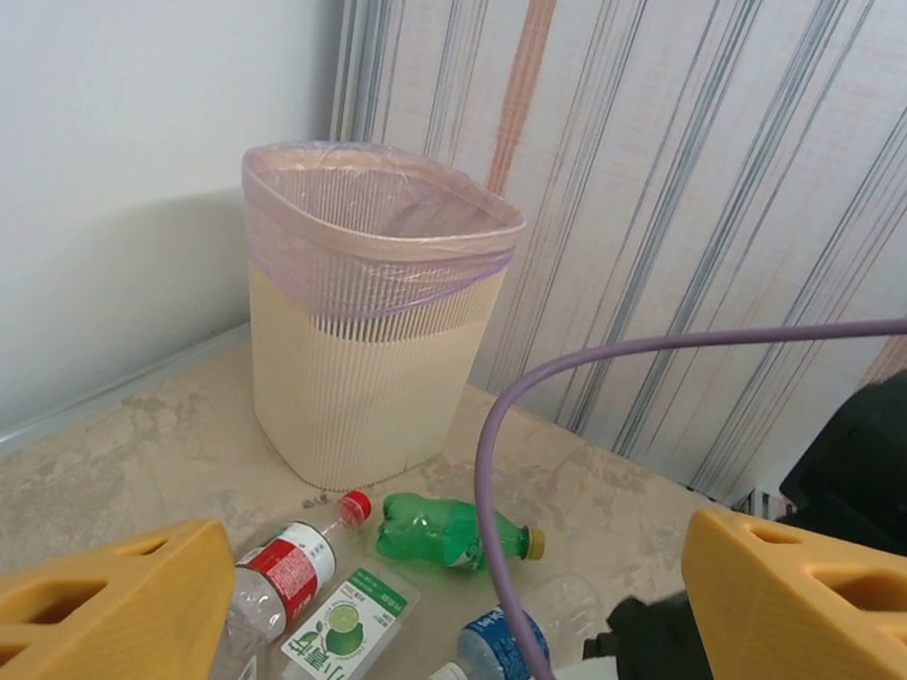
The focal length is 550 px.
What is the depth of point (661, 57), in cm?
63.1
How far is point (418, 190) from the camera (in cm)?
67.1
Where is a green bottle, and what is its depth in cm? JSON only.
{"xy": [430, 530], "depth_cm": 51.2}
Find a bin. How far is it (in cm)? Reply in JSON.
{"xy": [383, 251], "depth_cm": 43.1}
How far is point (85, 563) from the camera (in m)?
0.076
